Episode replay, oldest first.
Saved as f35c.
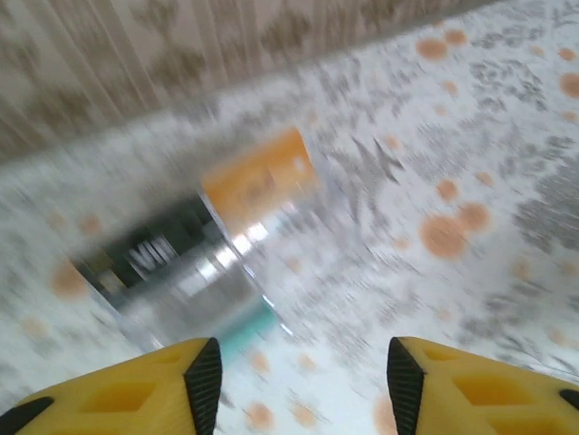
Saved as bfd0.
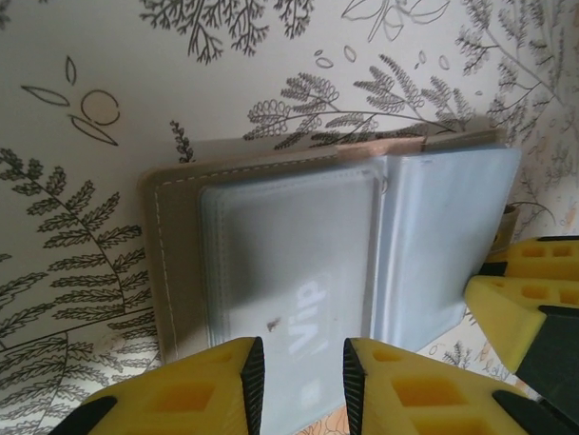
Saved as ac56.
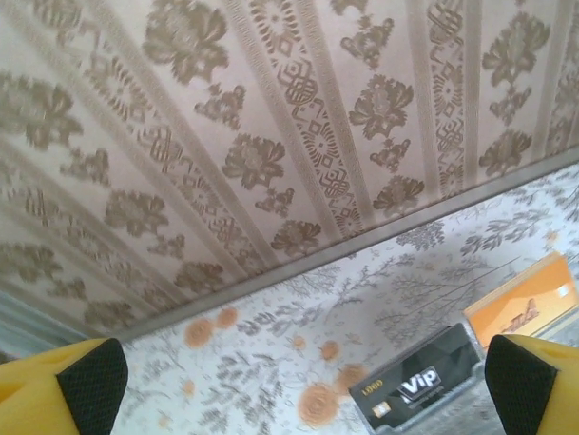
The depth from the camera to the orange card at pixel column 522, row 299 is 10.5 inches.
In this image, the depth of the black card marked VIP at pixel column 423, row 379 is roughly 10.3 inches.
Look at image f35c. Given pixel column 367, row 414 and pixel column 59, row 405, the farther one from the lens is pixel column 367, row 414.
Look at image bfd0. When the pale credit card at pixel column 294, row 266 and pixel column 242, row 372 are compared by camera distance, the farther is the pale credit card at pixel column 294, row 266.
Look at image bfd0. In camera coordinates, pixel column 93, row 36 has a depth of 3.0 inches.
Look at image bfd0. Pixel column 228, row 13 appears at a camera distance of 3.5 inches.
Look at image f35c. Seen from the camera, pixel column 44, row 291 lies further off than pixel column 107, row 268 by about 4.1 inches.
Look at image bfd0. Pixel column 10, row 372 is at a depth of 3.3 inches.
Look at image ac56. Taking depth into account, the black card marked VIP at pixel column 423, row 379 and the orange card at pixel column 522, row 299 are 3.7 inches apart.
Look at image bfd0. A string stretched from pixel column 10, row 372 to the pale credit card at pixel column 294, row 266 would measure 2.8 inches.
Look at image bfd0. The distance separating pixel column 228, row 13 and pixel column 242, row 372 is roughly 3.2 inches.
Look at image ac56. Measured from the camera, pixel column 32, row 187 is 14.0 inches away.
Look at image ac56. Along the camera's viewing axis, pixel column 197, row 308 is 20.2 inches out.
